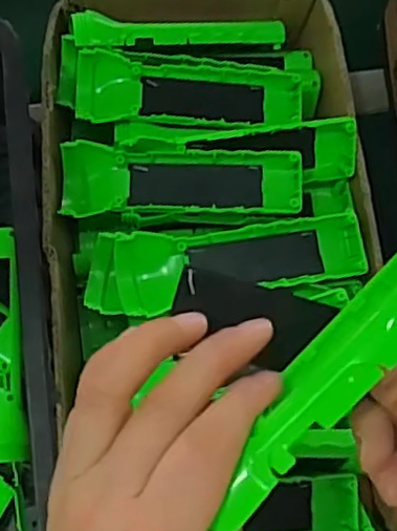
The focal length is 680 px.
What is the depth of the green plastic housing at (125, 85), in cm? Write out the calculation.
Edge pixels: (75, 85), (302, 85)
Actual size ≈ 16.3 cm
Size in pixels = 302 - 75 = 227 px
Distance from the camera = focal length · actual size / size in pixels = 680 · 16.3 / 227 = 48.8 cm
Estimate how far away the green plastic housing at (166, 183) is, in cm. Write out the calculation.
Edge pixels: (62, 178), (302, 178)
Actual size ≈ 16.5 cm
Size in pixels = 302 - 62 = 240 px
Distance from the camera = focal length · actual size / size in pixels = 680 · 16.5 / 240 = 46.8 cm
